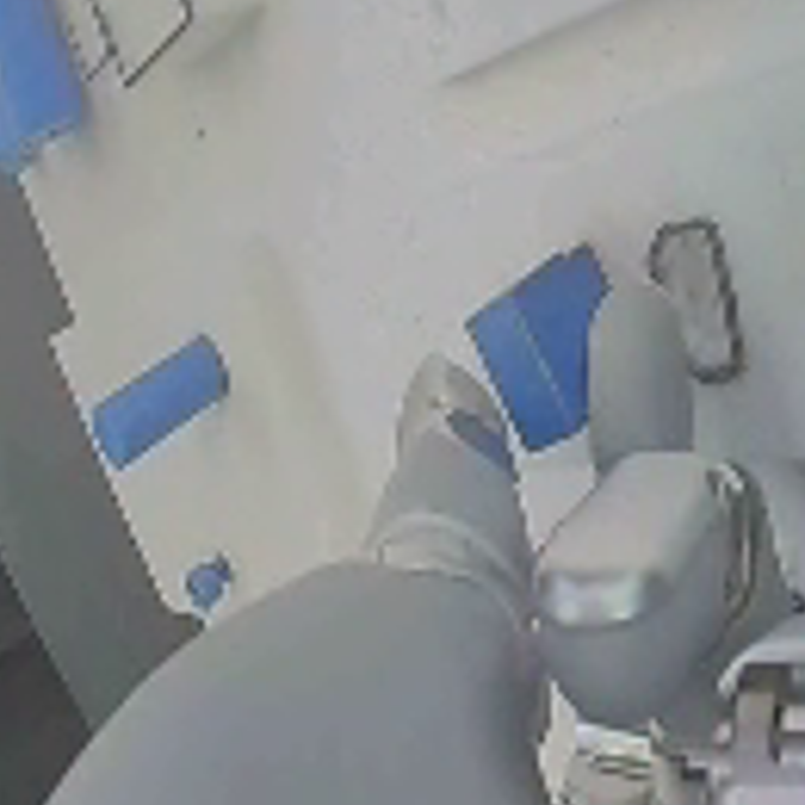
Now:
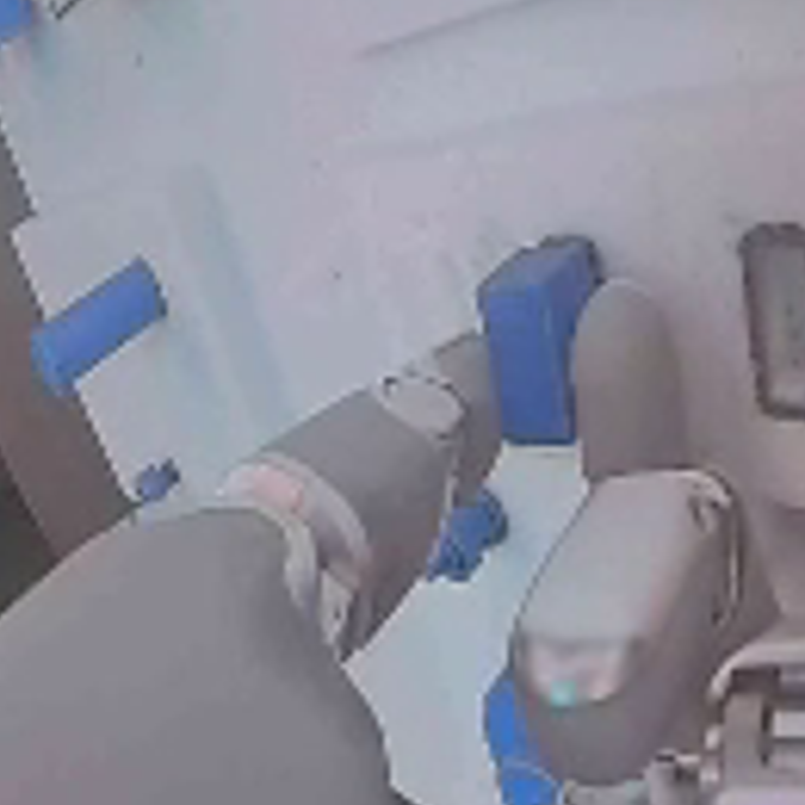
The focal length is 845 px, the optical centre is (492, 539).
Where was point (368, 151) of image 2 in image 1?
[461, 182]
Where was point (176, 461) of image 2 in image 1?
[227, 553]
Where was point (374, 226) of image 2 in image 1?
[469, 255]
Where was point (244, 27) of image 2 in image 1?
[326, 76]
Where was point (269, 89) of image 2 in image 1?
[351, 137]
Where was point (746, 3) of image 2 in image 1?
out of view
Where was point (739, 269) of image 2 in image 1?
out of view
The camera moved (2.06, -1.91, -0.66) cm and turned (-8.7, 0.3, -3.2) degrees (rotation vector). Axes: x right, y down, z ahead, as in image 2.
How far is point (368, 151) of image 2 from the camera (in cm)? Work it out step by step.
Match in image 1: (461, 182)
Lens distortion: too large to triangulate
Depth ≈ 15.3 cm
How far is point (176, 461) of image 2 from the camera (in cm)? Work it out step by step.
Match in image 1: (227, 553)
Lens distortion: too large to triangulate
Depth ≈ 27.7 cm
